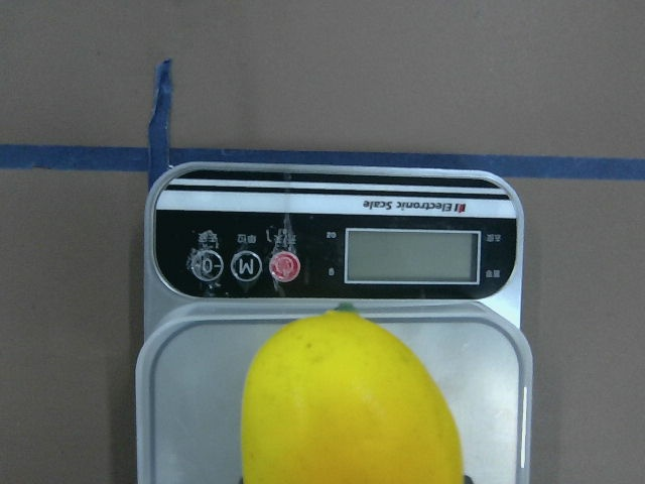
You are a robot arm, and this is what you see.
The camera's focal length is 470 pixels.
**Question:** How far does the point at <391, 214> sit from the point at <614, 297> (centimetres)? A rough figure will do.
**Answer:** 12 centimetres

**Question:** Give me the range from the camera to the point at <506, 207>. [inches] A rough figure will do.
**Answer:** 7 inches

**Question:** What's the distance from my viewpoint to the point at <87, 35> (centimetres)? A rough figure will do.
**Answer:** 19 centimetres

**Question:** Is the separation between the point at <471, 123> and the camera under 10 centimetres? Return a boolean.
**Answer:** false

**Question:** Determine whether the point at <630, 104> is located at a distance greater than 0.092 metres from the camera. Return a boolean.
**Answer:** true

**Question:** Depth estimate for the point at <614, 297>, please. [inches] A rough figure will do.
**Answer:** 8 inches

